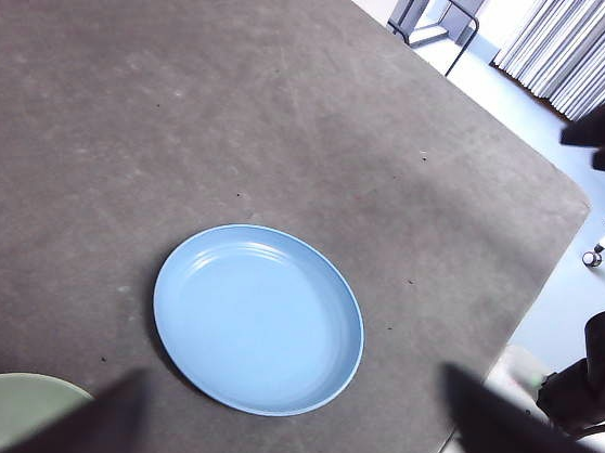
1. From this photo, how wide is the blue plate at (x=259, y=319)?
7.8 inches
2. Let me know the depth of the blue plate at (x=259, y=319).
18.5 inches
